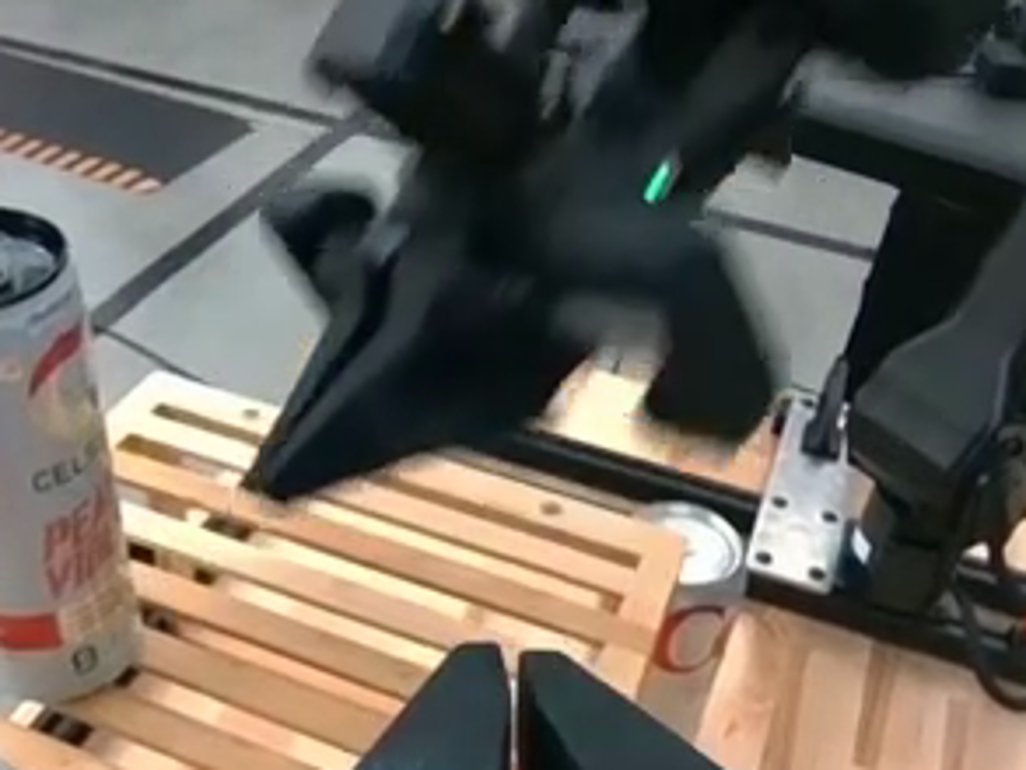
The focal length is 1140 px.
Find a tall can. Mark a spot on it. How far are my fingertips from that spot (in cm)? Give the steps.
Where the fingertips would meet: pixel (514, 695), depth ≈ 11.0 cm
Tall can: pixel (716, 579), depth ≈ 50.5 cm
Ahead = object depth - fingertip depth = 50.5 - 11.0 = 39.5 cm
Right of the fingertips ≈ 12.6 cm
Down from the fingertips ≈ 1.7 cm
Straight-line distance = sqrt(ahead^2 + right^2 + down^2) = sqrt(39.5^2 + 12.6^2 + 1.7^2) = 41.5 cm
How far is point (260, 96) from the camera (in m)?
3.262
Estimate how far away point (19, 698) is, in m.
0.376
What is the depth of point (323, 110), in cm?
322.2
